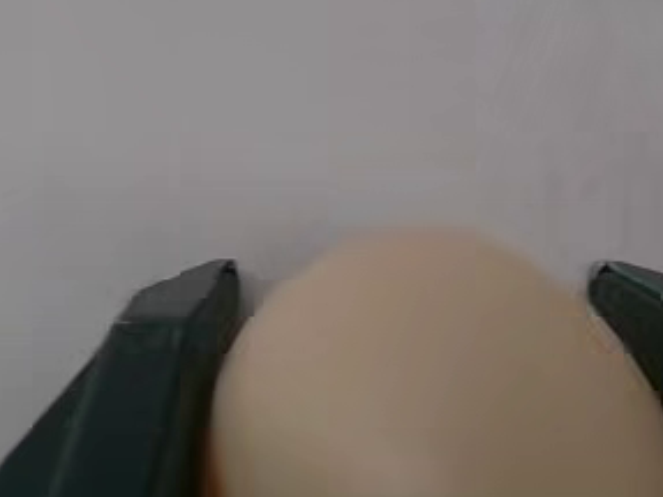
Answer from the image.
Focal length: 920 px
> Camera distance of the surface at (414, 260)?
Roughly 0.078 meters
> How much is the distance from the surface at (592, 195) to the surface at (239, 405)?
Roughly 0.055 meters
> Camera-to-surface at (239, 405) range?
Roughly 0.073 meters
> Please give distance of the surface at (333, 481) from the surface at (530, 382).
Roughly 0.017 meters
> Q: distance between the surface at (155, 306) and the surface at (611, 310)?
Roughly 0.050 meters
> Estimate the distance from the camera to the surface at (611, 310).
Roughly 0.101 meters
